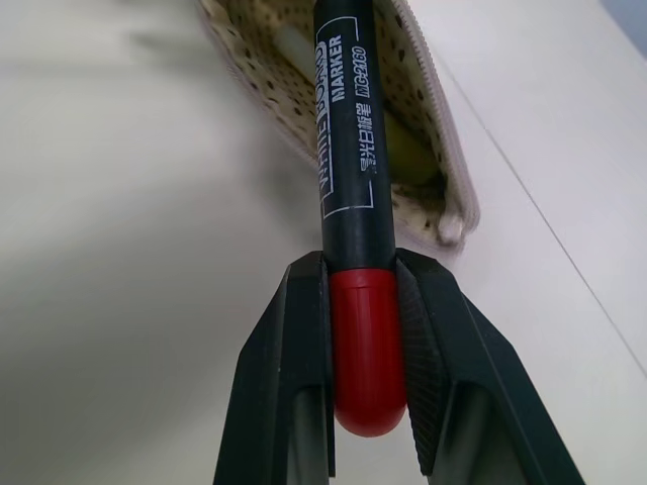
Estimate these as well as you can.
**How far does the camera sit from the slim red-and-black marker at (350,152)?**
Approx. 10 centimeters

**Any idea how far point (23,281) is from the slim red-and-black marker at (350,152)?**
Approx. 12 centimeters

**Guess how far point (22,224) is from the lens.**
Approx. 14 centimeters

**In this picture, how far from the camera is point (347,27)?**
Approx. 11 centimeters

